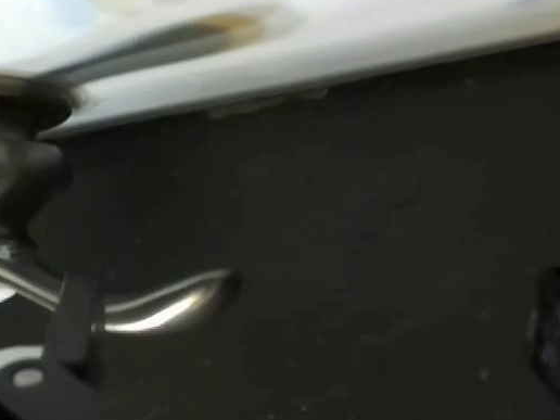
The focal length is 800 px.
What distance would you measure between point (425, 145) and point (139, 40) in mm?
88

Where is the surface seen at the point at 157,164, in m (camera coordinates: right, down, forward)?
(-0.040, -0.015, 0.256)

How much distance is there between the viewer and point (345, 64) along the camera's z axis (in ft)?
0.70

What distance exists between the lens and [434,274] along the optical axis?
0.22m

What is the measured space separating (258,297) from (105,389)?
6.2 centimetres

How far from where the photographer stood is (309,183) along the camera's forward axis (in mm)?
237

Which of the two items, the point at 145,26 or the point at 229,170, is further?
the point at 229,170

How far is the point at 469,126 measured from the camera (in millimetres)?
221

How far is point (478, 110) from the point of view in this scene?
22.0 centimetres

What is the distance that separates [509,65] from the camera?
21.7 cm

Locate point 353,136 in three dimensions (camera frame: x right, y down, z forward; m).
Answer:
(0.020, -0.021, 0.232)

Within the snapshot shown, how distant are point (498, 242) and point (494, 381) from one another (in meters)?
0.04

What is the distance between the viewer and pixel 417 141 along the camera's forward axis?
22.6cm

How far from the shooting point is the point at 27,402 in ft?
0.35

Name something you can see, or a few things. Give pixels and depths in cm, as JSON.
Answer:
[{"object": "dark wall", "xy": [398, 205], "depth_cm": 22.7}]

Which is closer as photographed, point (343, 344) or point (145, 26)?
point (145, 26)

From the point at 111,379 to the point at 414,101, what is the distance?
0.13 m
